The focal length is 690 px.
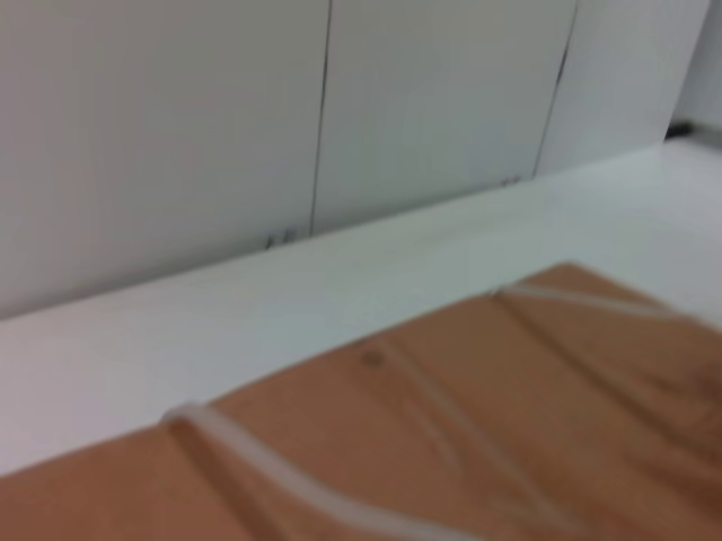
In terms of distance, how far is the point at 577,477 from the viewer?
40.8cm

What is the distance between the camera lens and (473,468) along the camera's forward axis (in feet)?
1.31

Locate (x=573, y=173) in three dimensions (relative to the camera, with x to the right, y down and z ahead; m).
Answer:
(0.278, -0.127, 0.872)

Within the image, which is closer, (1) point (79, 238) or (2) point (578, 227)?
(1) point (79, 238)

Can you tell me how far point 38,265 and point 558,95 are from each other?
23.10 inches

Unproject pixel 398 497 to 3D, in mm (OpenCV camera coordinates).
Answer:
(25, 122, 376)

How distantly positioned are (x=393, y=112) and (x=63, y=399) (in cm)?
39.0

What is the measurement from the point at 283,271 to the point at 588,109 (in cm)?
47.9

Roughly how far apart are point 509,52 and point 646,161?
1.068 ft

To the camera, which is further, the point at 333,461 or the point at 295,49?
the point at 295,49

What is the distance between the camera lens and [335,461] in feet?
1.29

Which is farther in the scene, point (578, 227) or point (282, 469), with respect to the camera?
point (578, 227)

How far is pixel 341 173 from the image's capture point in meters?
0.65

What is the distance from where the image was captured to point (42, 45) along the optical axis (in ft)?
1.45

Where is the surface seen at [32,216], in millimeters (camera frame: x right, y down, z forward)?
(-225, -40, 487)

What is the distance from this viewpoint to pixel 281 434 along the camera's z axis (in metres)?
0.41

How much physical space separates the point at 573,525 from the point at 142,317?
32.4 cm

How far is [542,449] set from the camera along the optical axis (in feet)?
1.39

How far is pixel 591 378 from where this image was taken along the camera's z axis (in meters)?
0.49

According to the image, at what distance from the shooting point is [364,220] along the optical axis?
0.69 meters

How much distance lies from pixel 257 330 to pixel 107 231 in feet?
0.46
